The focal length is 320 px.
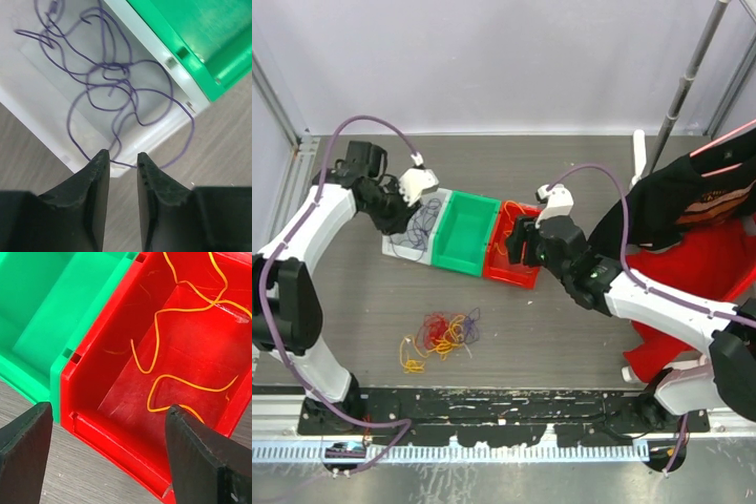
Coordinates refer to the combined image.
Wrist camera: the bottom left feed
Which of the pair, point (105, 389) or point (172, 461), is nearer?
point (172, 461)

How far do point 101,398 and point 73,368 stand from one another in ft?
0.23

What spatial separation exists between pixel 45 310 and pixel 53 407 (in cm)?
12.4

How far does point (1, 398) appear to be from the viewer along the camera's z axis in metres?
0.34

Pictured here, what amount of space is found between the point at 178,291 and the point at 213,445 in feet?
0.77

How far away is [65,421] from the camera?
26.6 cm

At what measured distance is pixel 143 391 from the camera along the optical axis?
294 mm

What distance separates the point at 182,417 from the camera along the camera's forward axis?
122mm

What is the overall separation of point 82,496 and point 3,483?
22.4 cm

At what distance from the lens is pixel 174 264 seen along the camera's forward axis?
10.30 inches

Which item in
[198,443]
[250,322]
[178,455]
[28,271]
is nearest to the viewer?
[198,443]

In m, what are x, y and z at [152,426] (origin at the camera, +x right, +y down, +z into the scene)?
(0.023, 0.043, 0.285)

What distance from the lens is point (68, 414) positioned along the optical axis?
0.26 m

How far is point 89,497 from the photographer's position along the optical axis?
29.0cm

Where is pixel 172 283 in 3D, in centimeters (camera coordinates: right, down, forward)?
(4.3, -8.7, 29.5)

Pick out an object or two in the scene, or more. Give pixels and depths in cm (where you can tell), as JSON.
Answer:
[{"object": "red bin", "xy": [247, 255], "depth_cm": 21.6}, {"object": "orange-yellow cable", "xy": [157, 335]}, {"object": "empty green bin", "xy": [47, 287], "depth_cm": 33.9}]

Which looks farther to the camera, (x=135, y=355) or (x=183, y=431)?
(x=135, y=355)

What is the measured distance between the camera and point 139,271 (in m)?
0.24
